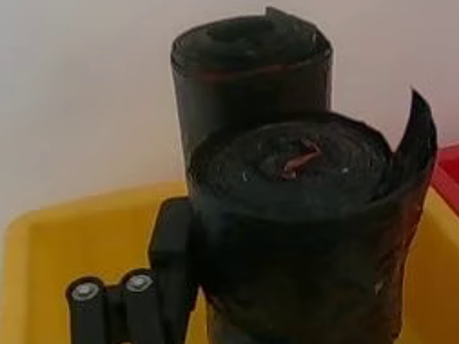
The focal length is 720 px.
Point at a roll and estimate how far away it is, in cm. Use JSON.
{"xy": [307, 205], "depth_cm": 14.0}
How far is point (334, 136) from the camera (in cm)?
16.7
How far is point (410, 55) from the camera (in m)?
0.376
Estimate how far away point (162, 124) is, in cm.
36.1
